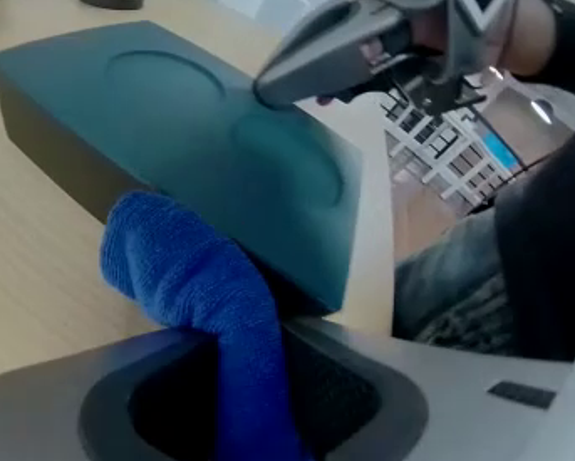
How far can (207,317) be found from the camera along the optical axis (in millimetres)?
95

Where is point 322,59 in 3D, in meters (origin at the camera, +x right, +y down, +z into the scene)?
(0.025, -0.102, 0.133)

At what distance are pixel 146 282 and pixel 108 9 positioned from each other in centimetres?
49.7

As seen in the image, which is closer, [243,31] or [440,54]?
[440,54]

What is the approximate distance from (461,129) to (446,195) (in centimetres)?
87.9

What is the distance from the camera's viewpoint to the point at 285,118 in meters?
0.17

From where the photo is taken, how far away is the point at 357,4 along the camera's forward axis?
13.0 cm

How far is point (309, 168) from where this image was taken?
0.488 ft

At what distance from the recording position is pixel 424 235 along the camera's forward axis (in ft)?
7.04

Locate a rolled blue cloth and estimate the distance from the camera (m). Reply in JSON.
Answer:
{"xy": [227, 329], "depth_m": 0.093}

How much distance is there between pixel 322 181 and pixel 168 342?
0.12 metres

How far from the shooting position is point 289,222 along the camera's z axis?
116mm

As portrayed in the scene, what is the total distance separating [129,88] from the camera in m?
0.12

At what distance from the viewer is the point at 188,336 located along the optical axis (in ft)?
0.29

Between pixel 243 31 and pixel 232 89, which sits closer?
pixel 232 89

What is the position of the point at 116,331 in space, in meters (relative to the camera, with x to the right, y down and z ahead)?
(-0.086, 0.056, 0.111)

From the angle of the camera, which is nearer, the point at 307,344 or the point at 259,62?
the point at 307,344

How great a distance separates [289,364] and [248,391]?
0.02 metres
